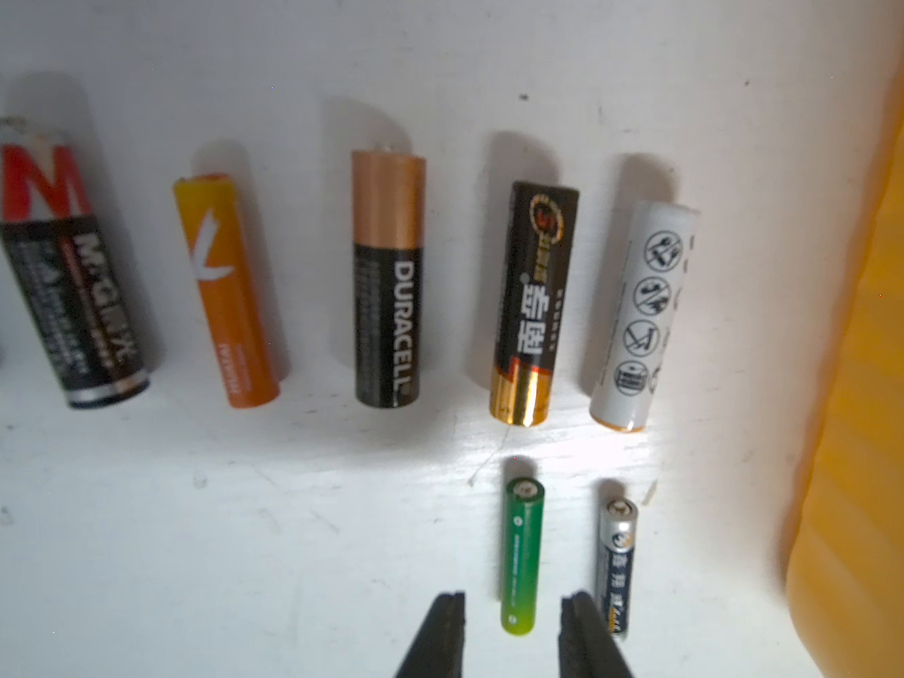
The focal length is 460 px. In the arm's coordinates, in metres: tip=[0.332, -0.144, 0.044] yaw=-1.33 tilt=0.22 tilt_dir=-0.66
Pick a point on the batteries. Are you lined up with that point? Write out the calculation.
Batteries: pixel (388, 284)
Spot straight below the gripper: (501, 528)
Offset right in the picture ≈ -0.022 m
Offset up in the picture ≈ 0.061 m
Picture right, in the arm's axes = (cos(yaw), sin(yaw)) = (cos(-1.33), sin(-1.33)) = (0.238, -0.971)
Picture up, in the arm's axes = (-sin(yaw), cos(yaw)) = (0.971, 0.238)
Move = offset right × picture right + offset up × picture up = -0.022 × (0.238, -0.971) + 0.061 × (0.971, 0.238) = (0.054, 0.036) m
Target = tip + move = (0.332, -0.144) + (0.054, 0.036) = (0.386, -0.108) m
Distance to move = √(0.054² + 0.036²) = 0.065 m
Lined up (within 0.02 m)? 0.065 ≥ 0.02, so no
